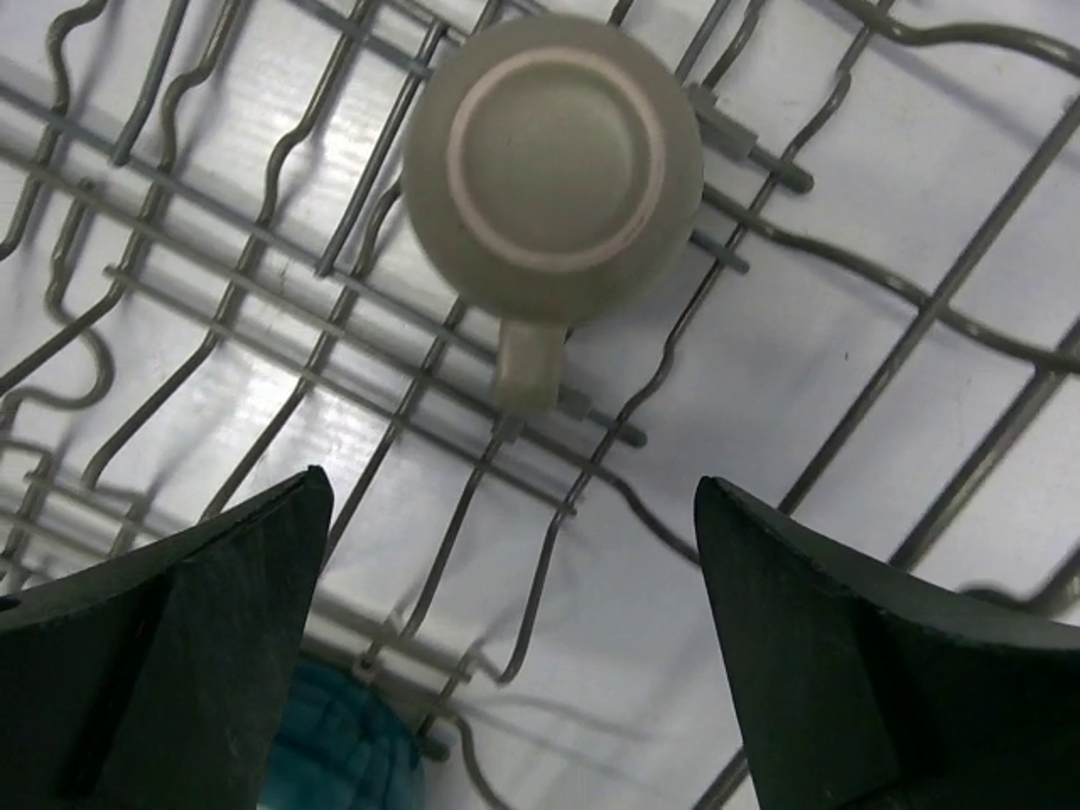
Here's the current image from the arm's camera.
Q: Do you know how wide the mug seen at (552, 181) is (metres)? Answer in JSON.
A: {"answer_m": 0.057}
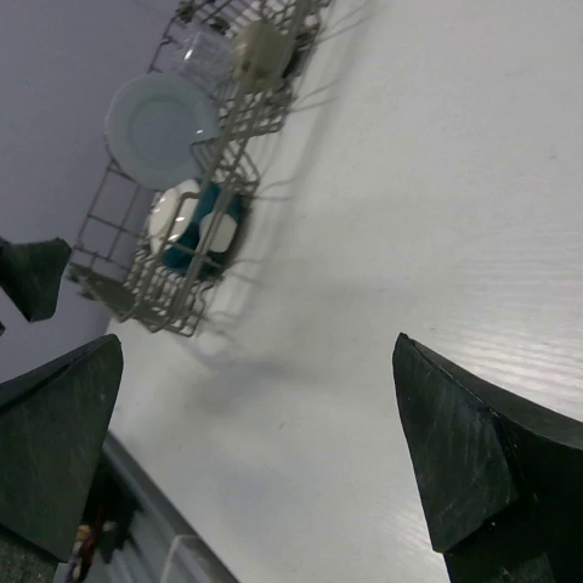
Q: Do you know how wide the plate seen at (160, 114) is (metres)? Answer in JSON.
A: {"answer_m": 0.107}
